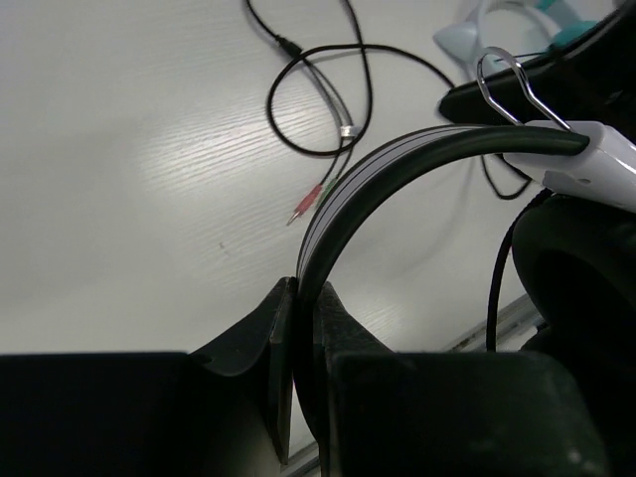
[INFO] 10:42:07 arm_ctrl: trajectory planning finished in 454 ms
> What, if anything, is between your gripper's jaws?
The curved, dark headband of a pair of headphones is between my jaws.
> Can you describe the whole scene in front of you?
My black gripper is at the curved headband of a pair of headphones, which has a white piece with a wire loop at its end. Behind it is a pale, wood-grained tabletop with a looped black cable ending in plugs, one of them red. There are more black parts on the right, and a blurry white and teal object at the top right.
> distance from camera to the thin black headband at (398, 164), in cm? Just the number.
11.2
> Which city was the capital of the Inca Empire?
Cusco was the capital of the Inca Empire.
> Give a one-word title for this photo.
Headphones
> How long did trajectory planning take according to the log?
Trajectory planning took 454 ms.
